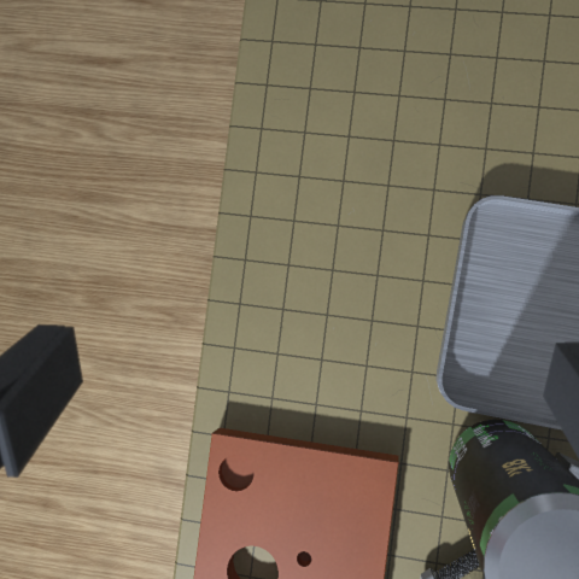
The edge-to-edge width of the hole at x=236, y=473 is 2.1 cm.
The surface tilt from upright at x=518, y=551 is 90 deg.
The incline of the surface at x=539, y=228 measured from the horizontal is 0 deg.
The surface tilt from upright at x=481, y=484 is 0 deg.
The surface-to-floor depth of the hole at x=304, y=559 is 0.7 cm.
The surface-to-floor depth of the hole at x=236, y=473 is 0.6 cm.
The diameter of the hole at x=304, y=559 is 0.9 cm.
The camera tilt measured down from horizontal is 80 deg.
